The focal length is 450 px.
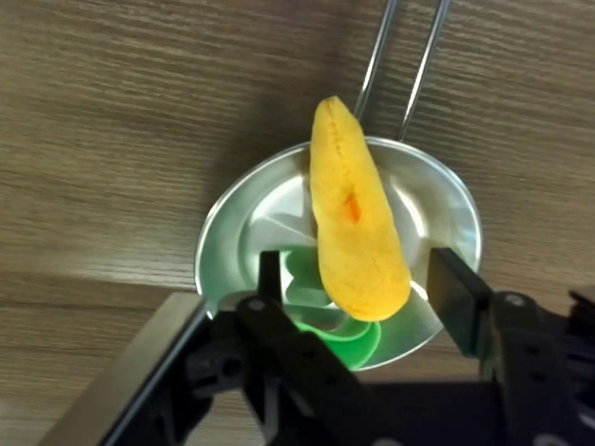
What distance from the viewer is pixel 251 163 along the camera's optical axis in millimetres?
215

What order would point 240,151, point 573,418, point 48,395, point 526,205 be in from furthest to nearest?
point 48,395 → point 526,205 → point 240,151 → point 573,418

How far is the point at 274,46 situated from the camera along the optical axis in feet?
0.608

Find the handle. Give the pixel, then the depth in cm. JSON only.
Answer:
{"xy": [374, 62], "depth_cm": 19.4}

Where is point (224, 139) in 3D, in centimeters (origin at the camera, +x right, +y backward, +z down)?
(-3.3, -20.6, -3.8)

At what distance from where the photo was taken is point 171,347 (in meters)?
0.102

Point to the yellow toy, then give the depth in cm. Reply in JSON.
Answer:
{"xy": [356, 228], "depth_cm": 17.7}

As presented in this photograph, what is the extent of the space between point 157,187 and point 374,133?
0.347ft

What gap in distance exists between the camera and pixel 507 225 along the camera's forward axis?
24.0cm

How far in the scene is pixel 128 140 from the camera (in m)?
0.204

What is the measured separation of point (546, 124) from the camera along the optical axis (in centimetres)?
21.2

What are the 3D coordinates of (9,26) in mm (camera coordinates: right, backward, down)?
(-114, -177, -78)

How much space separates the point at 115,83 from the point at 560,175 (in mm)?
211

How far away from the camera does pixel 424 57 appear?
0.195 meters

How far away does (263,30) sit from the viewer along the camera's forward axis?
18.2 cm

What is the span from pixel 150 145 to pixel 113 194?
0.113ft

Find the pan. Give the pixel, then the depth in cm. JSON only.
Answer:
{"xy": [442, 205], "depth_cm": 20.9}

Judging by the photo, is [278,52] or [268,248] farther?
[268,248]

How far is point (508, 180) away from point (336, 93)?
0.316 ft

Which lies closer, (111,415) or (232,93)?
(111,415)
